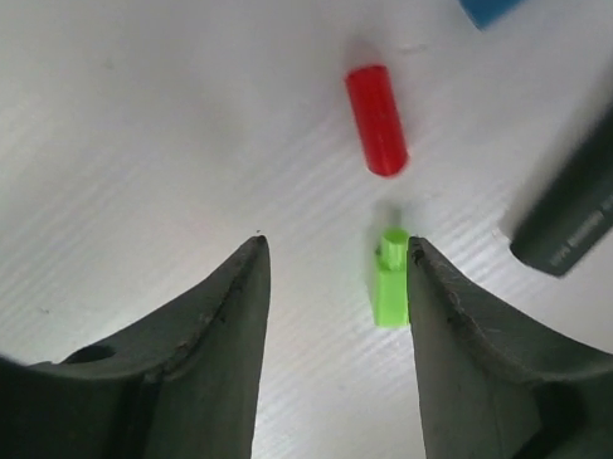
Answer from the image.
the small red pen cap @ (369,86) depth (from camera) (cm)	14.8
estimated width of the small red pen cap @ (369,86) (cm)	1.2
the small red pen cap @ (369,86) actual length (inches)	1.3
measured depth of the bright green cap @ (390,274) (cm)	18.3
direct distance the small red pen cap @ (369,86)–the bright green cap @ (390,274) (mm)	68
